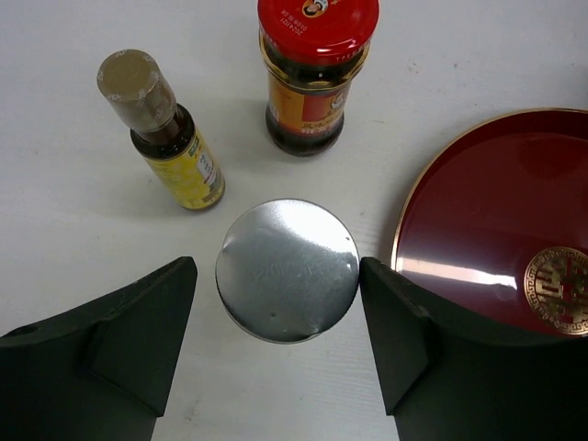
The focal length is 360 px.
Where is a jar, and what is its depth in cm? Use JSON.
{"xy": [313, 40], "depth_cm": 18.5}
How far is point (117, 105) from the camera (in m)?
0.16
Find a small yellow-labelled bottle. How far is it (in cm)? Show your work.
Location: (166, 137)
Edge pixels: (135, 147), (188, 112)
Apparent size = √((188 − 135)² + (147 − 112)²) = 64 px
Actual size ≈ 3.6 cm
Distance = focal length × actual size ÷ apparent size = 360 × 3.6 ÷ 64 = 20.2 cm
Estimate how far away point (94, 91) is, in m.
0.33
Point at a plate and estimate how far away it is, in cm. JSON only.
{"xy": [491, 236], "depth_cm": 29.8}
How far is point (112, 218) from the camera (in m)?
0.30
